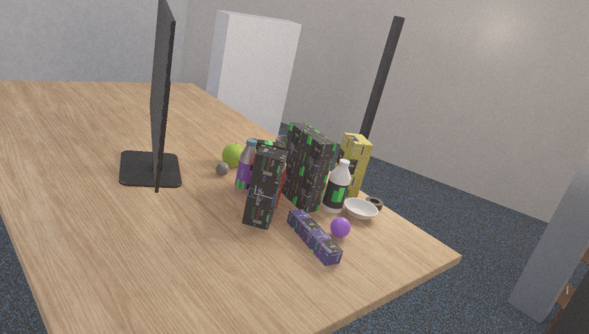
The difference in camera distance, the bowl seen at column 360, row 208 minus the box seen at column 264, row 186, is 26 centimetres.
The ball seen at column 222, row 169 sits 132 centimetres from the camera.
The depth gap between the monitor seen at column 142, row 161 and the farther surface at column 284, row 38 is 121 centimetres.
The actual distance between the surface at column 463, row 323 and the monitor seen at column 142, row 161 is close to 181 centimetres.
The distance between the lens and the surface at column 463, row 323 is 221 centimetres.
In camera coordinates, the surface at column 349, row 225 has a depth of 114 centimetres.
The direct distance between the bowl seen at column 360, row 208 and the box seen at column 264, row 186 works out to 39 centimetres.
